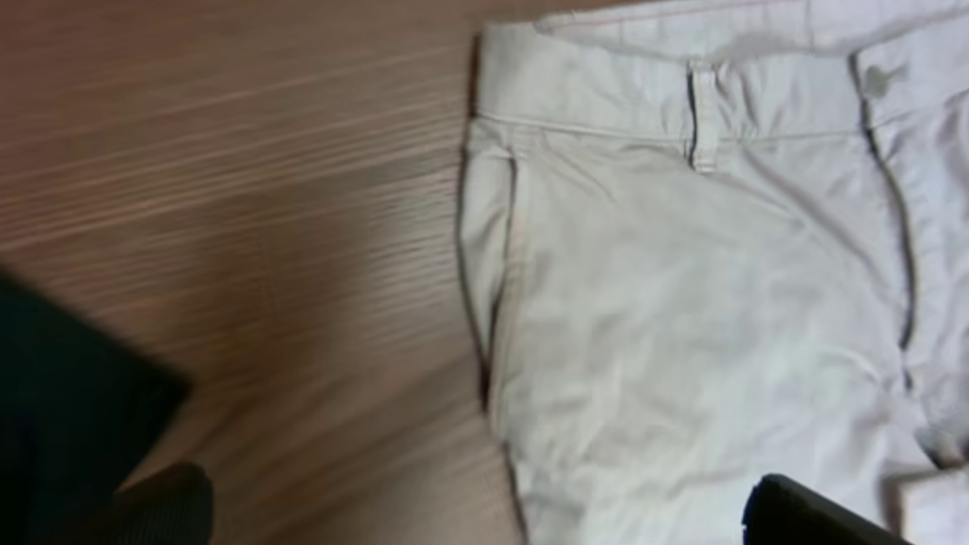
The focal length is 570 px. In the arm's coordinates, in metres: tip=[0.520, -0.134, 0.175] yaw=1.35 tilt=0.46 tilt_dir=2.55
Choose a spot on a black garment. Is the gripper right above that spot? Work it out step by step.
Black garment: at (51, 405)
Spot straight below the gripper: (415, 352)
Offset right in the picture ≈ -0.159 m
Offset up in the picture ≈ -0.020 m
Picture right, in the arm's axes = (cos(yaw), sin(yaw)) = (cos(1.35), sin(1.35)) = (0.219, 0.976)
Picture up, in the arm's axes = (-sin(yaw), cos(yaw)) = (-0.976, 0.219)
Move = offset right × picture right + offset up × picture up = -0.159 × (0.219, 0.976) + (-0.020) × (-0.976, 0.219) = (-0.015, -0.160) m
Target = tip + move = (0.520, -0.134) + (-0.015, -0.160) = (0.505, -0.294) m
Distance to move = √((-0.015)² + (-0.160)²) = 0.161 m
Lined up (within 0.02 m)? 0.161 ≥ 0.02, so no
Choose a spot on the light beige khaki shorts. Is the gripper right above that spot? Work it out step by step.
Light beige khaki shorts: at (749, 196)
Spot straight below the gripper: (415, 352)
Offset right in the picture ≈ 0.179 m
Offset up in the picture ≈ 0.081 m
Picture right, in the arm's axes = (cos(yaw), sin(yaw)) = (cos(1.35), sin(1.35)) = (0.219, 0.976)
Picture up, in the arm's axes = (-sin(yaw), cos(yaw)) = (-0.976, 0.219)
Move = offset right × picture right + offset up × picture up = 0.179 × (0.219, 0.976) + 0.081 × (-0.976, 0.219) = (-0.040, 0.192) m
Target = tip + move = (0.520, -0.134) + (-0.040, 0.192) = (0.480, 0.058) m
Distance to move = √((-0.040)² + 0.192²) = 0.196 m
Lined up (within 0.02 m)? 0.196 ≥ 0.02, so no
